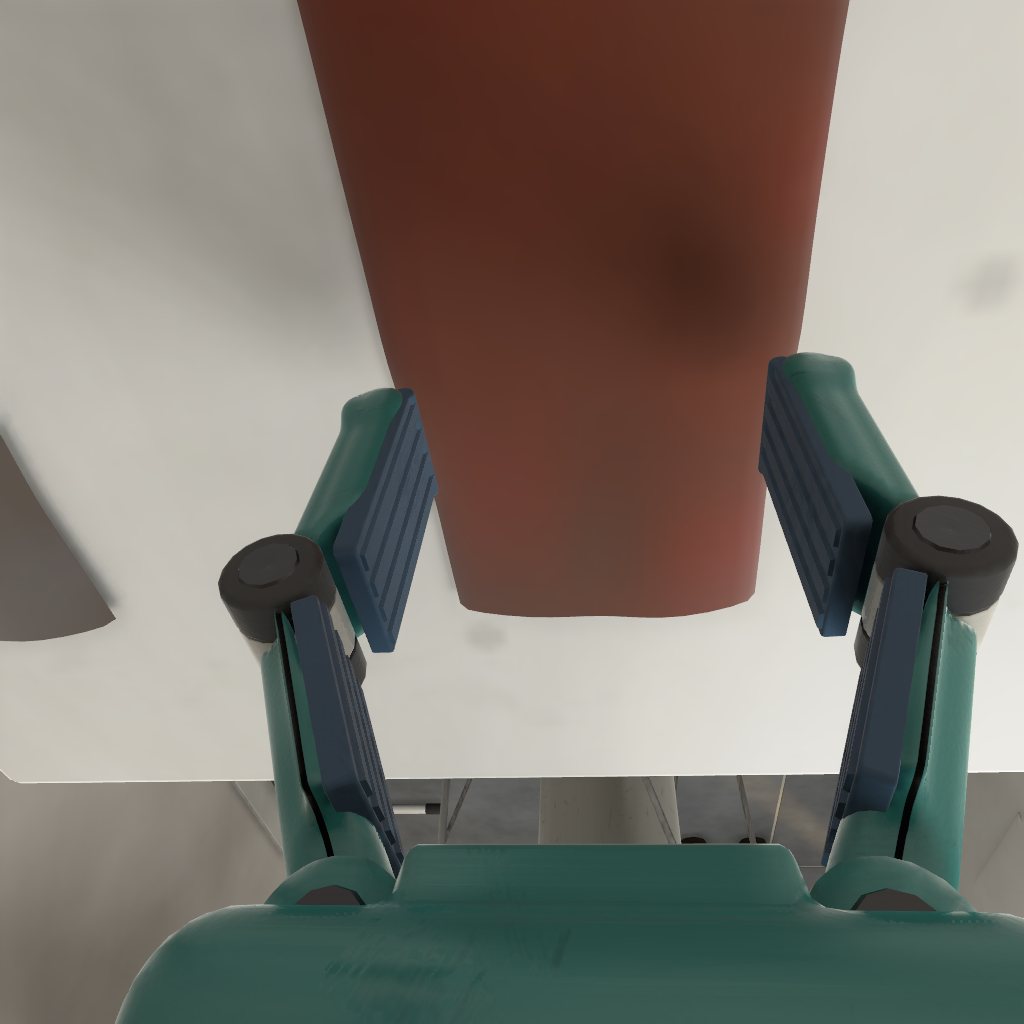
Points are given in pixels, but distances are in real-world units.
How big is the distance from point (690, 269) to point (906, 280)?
0.046 m

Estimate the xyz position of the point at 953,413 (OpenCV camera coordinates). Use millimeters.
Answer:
(101, -22, 171)

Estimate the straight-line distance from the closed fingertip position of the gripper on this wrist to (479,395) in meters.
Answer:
0.040

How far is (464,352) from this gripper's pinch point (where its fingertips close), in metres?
0.041

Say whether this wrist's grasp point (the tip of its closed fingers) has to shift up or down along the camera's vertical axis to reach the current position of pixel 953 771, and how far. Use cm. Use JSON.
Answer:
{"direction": "down", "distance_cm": 3.7}

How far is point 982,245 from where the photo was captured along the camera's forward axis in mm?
146

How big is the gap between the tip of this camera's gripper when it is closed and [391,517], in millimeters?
38

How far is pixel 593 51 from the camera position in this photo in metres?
0.121

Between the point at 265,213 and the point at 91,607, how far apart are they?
0.450 feet

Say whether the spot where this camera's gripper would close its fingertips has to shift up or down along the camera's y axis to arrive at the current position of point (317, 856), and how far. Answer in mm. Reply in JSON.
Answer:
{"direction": "down", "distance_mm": 46}

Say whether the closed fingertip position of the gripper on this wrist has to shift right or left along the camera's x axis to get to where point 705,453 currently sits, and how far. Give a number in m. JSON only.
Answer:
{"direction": "right", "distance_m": 0.030}

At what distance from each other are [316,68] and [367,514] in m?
0.079

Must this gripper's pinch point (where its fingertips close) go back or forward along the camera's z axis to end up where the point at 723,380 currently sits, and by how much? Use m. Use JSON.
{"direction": "forward", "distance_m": 0.024}

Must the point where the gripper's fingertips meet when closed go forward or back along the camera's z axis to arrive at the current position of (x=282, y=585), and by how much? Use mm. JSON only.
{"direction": "back", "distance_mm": 34}

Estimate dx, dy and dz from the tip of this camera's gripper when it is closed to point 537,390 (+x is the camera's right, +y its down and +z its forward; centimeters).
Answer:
(-0.9, -1.7, 2.7)

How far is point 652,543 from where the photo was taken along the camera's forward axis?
0.188 m

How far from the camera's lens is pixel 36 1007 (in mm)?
1185

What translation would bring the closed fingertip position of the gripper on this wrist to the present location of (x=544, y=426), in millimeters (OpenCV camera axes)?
(-7, -10, 33)

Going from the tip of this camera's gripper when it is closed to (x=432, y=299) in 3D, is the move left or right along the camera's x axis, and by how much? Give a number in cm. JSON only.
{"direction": "left", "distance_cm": 3.0}

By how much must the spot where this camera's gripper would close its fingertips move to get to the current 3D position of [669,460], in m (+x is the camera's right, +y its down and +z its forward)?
(0.022, -0.002, 0.037)
